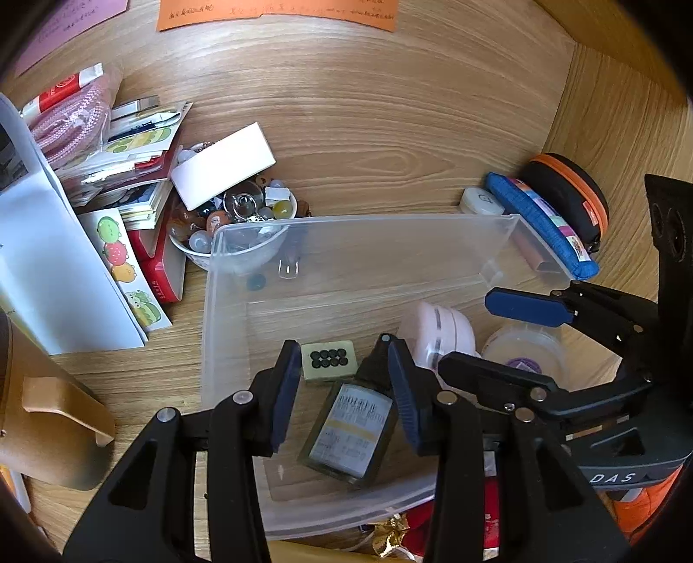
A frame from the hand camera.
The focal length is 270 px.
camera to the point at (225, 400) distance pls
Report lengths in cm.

Estimated at 7.4 centimeters.

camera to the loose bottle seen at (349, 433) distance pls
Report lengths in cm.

Estimated at 11.2 centimeters.

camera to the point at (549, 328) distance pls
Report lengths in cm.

Estimated at 12.9 centimeters.

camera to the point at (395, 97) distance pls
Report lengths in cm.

Estimated at 22.2 centimeters.

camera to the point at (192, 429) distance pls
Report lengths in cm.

Estimated at 6.5 centimeters.

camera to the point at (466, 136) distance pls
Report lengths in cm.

Estimated at 28.0 centimeters.

